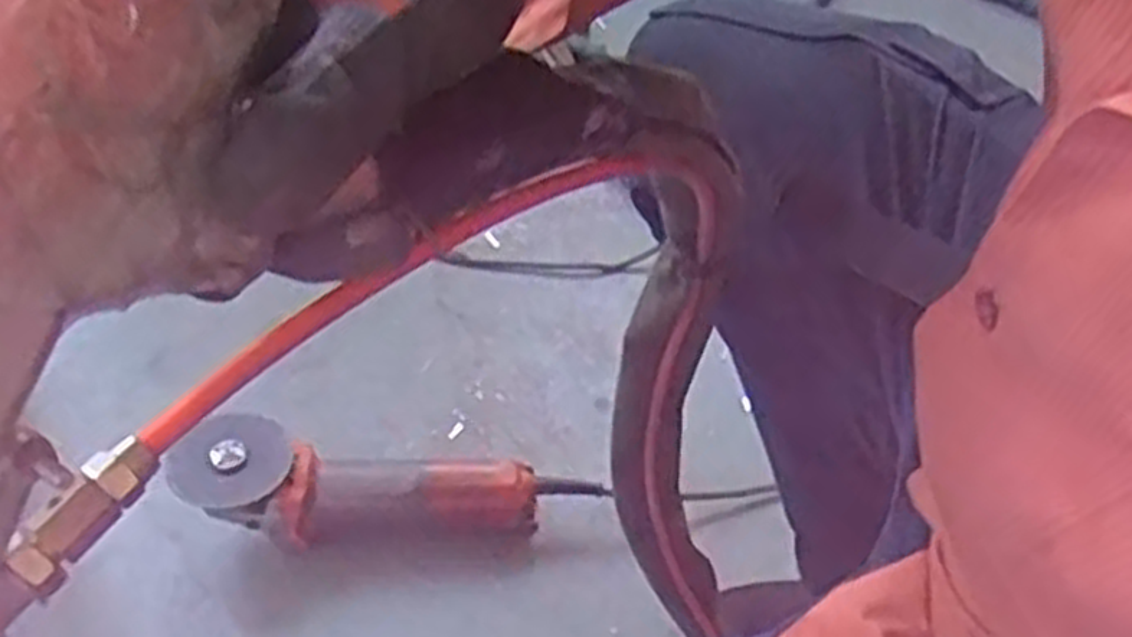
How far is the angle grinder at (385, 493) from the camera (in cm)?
92.0
